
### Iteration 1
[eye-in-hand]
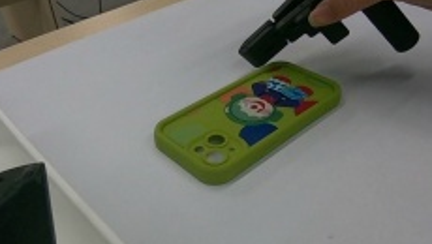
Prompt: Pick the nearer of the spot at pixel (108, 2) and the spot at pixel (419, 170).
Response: The spot at pixel (419, 170) is closest.

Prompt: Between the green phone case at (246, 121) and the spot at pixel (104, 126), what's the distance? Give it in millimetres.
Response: The distance is about 116 mm.

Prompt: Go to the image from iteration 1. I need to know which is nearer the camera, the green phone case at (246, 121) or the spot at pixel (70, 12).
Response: The green phone case at (246, 121) is nearer the lens.

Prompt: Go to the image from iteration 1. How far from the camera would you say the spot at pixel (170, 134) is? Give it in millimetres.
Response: I'd estimate 305 mm.


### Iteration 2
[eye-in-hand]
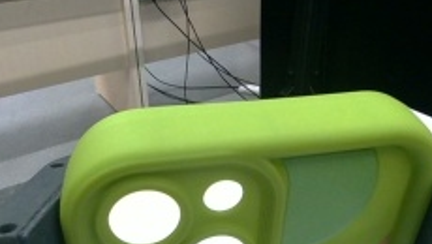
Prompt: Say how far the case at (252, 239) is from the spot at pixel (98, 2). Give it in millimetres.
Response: 1609 mm or so.

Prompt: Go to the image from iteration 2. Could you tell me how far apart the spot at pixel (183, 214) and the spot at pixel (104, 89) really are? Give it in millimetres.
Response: Close to 2179 mm.


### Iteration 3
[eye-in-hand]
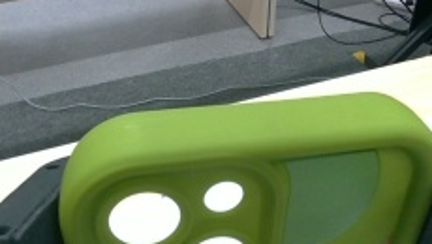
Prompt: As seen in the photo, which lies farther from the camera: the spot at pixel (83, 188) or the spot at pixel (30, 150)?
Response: Farther: the spot at pixel (30, 150)

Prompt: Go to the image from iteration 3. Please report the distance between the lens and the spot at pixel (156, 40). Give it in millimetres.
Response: The camera is 1800 mm from the spot at pixel (156, 40).

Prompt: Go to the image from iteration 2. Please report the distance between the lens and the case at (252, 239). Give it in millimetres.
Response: Roughly 83 mm.

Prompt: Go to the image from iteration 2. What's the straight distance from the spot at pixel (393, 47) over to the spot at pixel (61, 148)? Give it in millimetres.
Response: Close to 1387 mm.

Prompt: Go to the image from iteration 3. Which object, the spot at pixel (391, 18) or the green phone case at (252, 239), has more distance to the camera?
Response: The spot at pixel (391, 18) is the farther one.

